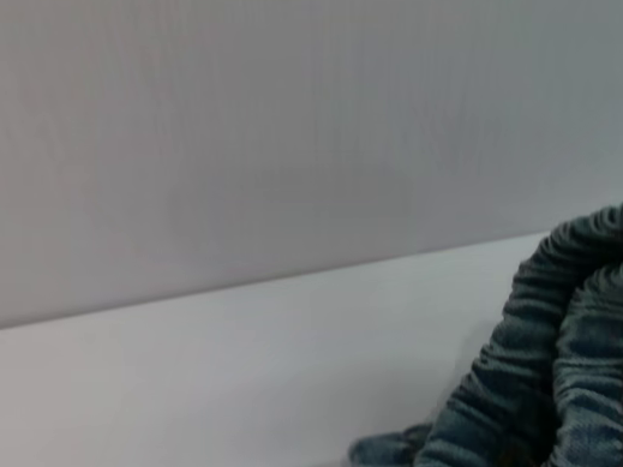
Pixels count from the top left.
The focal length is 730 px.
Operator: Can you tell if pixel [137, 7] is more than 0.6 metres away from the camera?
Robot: no
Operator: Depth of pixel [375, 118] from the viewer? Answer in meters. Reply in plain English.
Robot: Around 0.284 metres.
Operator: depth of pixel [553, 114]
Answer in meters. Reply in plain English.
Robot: The depth is 0.300 metres.
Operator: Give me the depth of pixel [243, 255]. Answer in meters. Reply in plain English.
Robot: Pixel [243, 255] sits about 0.323 metres away.
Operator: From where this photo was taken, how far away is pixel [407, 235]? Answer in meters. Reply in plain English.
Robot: Depth: 0.331 metres.
